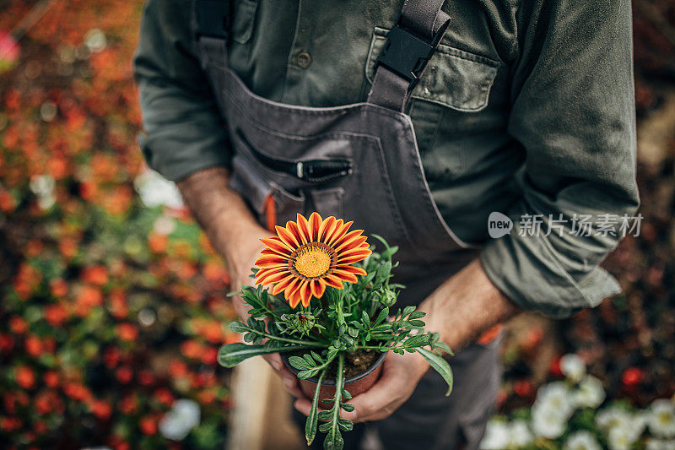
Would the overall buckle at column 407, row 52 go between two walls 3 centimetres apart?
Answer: No.
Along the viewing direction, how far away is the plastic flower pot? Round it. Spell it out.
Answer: Sixty-one centimetres.
